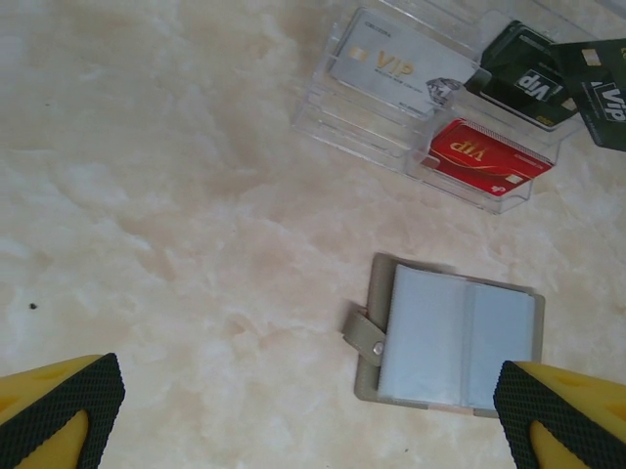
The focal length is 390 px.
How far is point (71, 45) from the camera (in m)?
0.251
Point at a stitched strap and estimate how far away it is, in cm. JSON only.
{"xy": [362, 334], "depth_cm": 26.5}
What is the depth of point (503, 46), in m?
0.253
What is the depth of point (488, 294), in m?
0.307
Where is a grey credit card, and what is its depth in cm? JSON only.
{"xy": [387, 61], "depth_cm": 25.9}
